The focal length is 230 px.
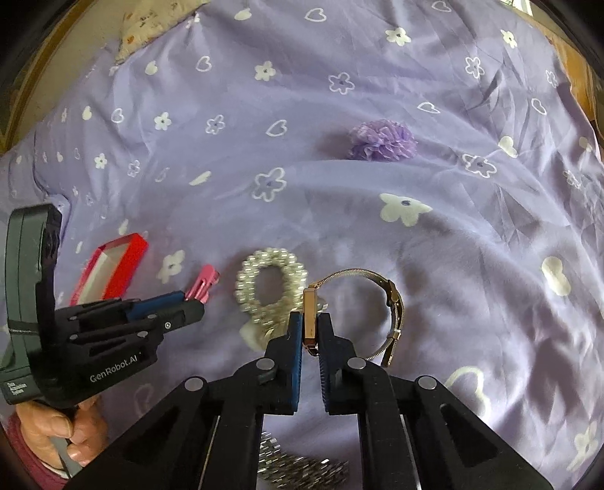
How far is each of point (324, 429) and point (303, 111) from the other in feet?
1.307

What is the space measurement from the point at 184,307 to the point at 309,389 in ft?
0.365

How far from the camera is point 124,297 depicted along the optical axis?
23.6 cm

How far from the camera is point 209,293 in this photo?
0.192 metres

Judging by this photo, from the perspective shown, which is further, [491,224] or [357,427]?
[491,224]

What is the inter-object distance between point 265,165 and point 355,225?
0.525 ft

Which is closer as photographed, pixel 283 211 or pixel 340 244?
pixel 340 244

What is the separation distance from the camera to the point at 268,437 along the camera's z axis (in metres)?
0.110

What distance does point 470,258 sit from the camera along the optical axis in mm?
130

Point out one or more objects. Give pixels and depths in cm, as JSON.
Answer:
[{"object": "purple bedsheet", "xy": [415, 264], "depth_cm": 14.6}, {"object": "watch", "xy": [310, 320], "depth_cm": 11.3}]

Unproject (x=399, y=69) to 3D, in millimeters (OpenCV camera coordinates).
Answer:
(149, -304, 258)

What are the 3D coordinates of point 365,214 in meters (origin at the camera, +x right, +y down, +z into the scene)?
(0.047, -0.036, 0.183)

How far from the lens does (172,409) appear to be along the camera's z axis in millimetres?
49

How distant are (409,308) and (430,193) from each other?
0.107 metres

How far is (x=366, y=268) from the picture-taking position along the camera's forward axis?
0.520 feet

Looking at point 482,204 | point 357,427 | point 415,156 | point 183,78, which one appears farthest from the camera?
point 183,78

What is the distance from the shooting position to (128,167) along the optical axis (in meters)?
0.410

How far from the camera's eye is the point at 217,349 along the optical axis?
159 mm
